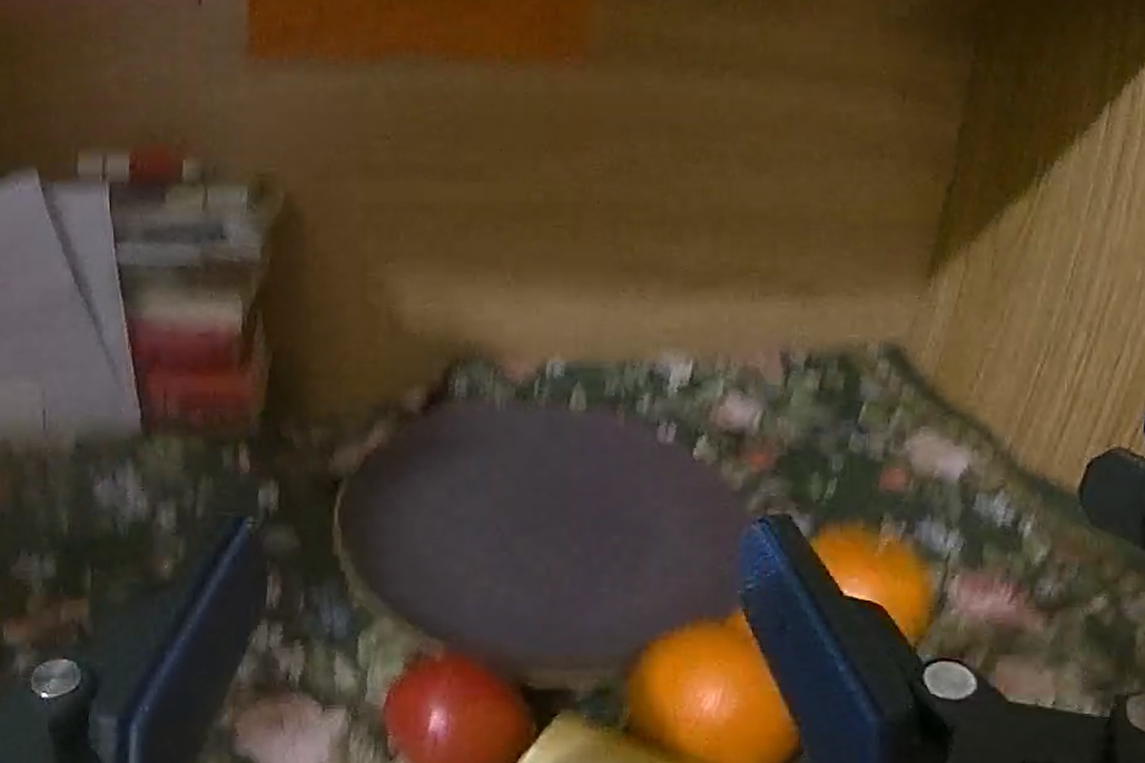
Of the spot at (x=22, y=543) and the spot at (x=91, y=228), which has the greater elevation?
The spot at (x=91, y=228) is higher.
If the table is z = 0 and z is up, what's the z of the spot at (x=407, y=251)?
It's 3.0 in up.
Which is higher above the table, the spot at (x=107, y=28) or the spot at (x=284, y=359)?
The spot at (x=107, y=28) is higher.
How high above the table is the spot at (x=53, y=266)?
It's 4.4 in up.
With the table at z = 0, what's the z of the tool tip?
The tips are 5.7 in up.
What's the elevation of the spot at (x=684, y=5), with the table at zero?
It's 9.9 in up.
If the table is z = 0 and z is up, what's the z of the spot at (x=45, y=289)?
Its height is 3.9 in.
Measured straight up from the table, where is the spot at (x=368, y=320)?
Its height is 1.1 in.
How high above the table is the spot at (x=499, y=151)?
Its height is 5.7 in.
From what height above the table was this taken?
It's 9.0 in up.
